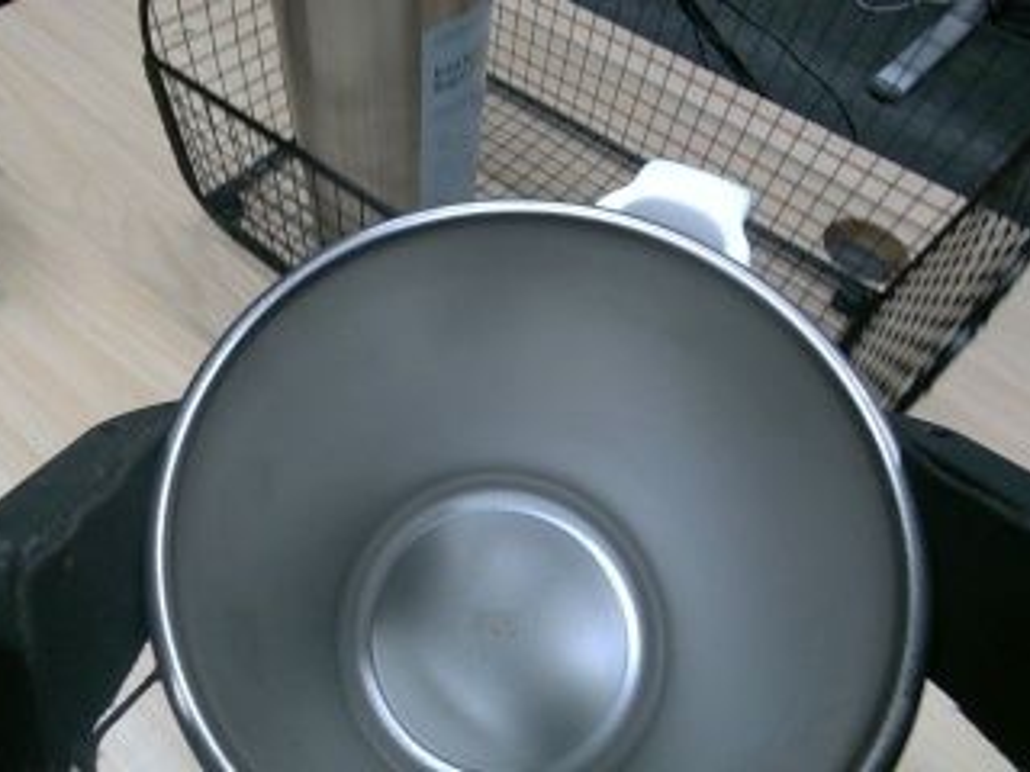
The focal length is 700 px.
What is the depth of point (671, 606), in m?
0.099
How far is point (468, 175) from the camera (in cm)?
33.4
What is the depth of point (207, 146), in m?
0.410
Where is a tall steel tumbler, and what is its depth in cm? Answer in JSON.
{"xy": [381, 56], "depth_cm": 25.2}
